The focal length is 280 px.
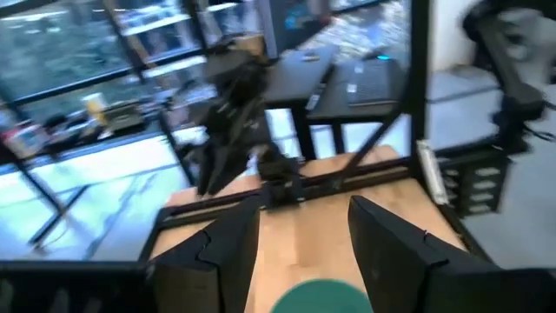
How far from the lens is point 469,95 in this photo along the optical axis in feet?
8.423

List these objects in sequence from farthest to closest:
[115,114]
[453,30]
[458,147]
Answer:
[453,30] > [115,114] > [458,147]

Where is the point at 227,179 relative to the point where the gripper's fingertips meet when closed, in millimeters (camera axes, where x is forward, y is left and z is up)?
(329, 93, -12)

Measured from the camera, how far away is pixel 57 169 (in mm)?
3638

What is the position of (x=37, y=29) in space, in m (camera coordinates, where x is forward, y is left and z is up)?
(2.996, 2.612, 1.393)

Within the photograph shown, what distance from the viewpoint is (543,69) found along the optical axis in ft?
8.243

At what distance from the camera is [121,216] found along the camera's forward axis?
2460 millimetres

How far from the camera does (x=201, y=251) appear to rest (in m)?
0.062

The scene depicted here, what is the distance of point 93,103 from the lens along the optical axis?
196.0 centimetres

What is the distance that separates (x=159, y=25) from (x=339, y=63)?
8.720 feet

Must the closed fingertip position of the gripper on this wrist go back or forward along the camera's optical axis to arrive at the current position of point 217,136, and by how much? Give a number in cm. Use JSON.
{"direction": "forward", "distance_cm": 32.3}

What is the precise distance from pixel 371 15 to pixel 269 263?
299.8 centimetres

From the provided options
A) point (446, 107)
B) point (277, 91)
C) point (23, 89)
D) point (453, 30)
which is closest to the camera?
point (277, 91)

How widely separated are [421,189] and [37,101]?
13.744 feet

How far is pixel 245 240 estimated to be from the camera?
0.077m

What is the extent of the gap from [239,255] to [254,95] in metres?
0.415

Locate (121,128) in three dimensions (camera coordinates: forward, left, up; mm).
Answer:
(1895, 1081, 212)

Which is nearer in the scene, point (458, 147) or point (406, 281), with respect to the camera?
point (406, 281)

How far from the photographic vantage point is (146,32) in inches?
124.77

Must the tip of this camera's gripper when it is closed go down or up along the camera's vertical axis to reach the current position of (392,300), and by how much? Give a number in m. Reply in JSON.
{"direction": "down", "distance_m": 0.018}

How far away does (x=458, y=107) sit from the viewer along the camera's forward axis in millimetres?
2455

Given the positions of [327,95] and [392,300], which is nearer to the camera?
[392,300]

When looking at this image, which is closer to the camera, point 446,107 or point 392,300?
point 392,300

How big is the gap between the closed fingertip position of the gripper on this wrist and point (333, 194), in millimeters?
666

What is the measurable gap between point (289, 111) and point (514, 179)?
1481 millimetres

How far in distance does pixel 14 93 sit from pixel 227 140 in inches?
164.42

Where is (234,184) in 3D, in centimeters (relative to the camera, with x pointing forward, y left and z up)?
(89.5, 14.8, -8.0)
